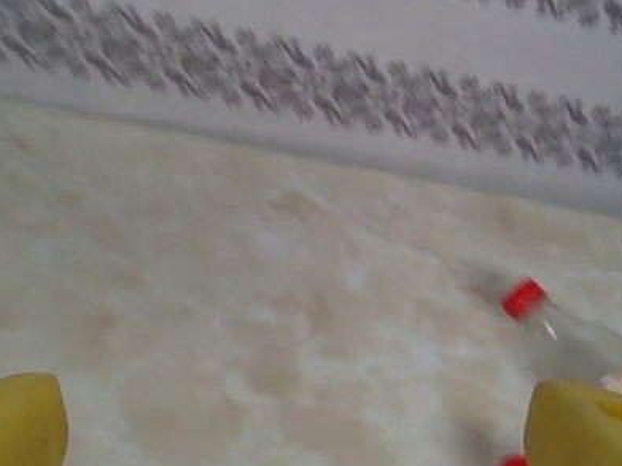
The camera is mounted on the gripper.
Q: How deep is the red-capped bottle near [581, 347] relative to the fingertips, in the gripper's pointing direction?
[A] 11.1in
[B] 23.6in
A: A
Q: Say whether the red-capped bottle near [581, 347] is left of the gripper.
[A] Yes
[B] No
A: B
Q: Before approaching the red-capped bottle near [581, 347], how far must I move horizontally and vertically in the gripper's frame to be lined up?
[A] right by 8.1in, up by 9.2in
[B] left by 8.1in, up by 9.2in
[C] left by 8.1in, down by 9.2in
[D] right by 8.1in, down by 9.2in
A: D
